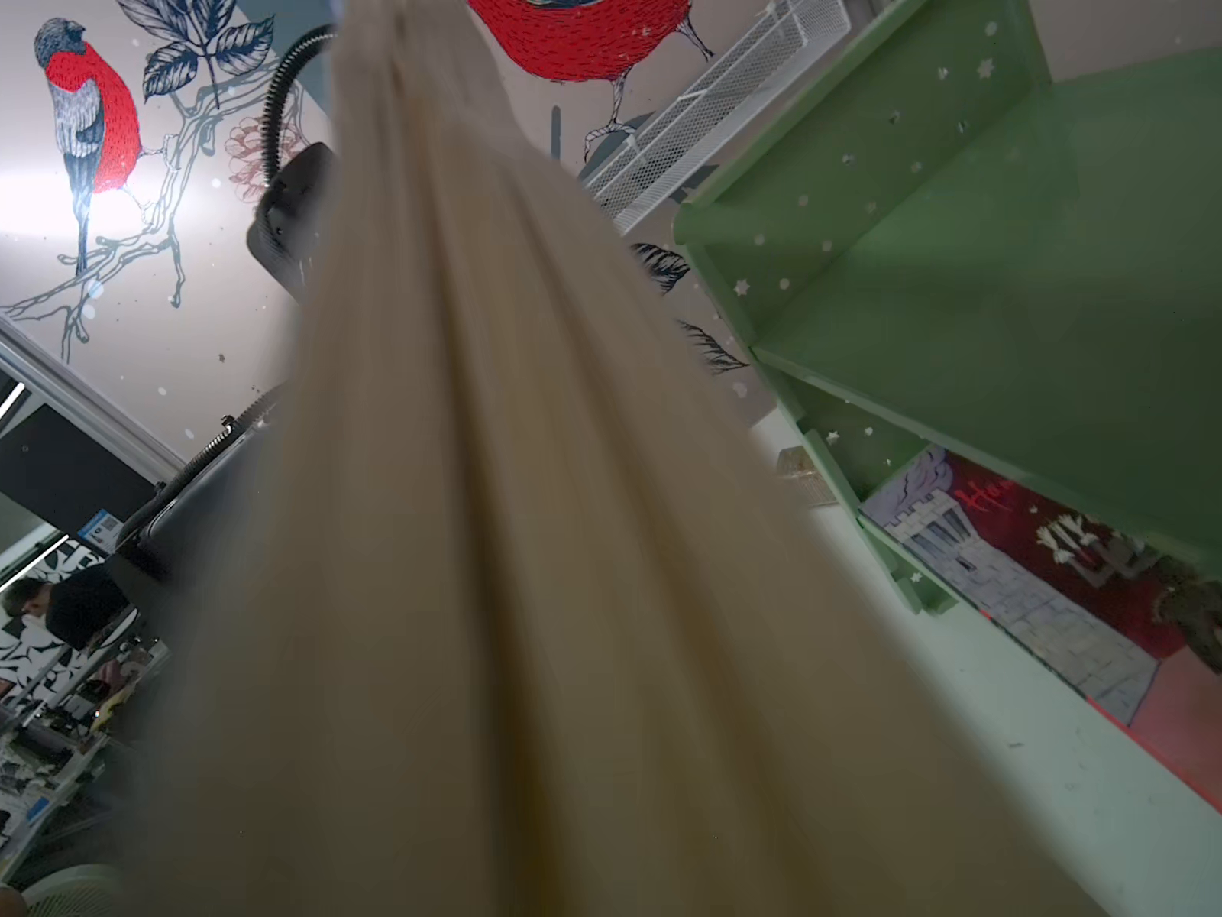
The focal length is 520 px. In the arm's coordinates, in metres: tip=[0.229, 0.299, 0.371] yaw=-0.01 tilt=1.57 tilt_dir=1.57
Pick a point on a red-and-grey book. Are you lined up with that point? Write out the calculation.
Red-and-grey book: pixel (1075, 604)
Going straight down, the gripper lands: below the picture
Offset right in the picture ≈ 0.153 m
Offset up in the picture ≈ 0.122 m
Picture right, in the arm's axes = (cos(yaw), sin(yaw)) = (cos(-0.01), sin(-0.01)) = (1.000, -0.010)
Picture up, in the arm's axes = (-sin(yaw), cos(yaw)) = (0.010, 1.000)
Move = offset right × picture right + offset up × picture up = 0.153 × (1.000, -0.010) + 0.122 × (0.010, 1.000) = (0.154, 0.120) m
Goal = tip + move = (0.229, 0.299) + (0.154, 0.120) = (0.383, 0.419) m
Distance to move = √(0.154² + 0.120²) = 0.195 m
Lined up (within 0.02 m)? 0.195 ≥ 0.02, so no
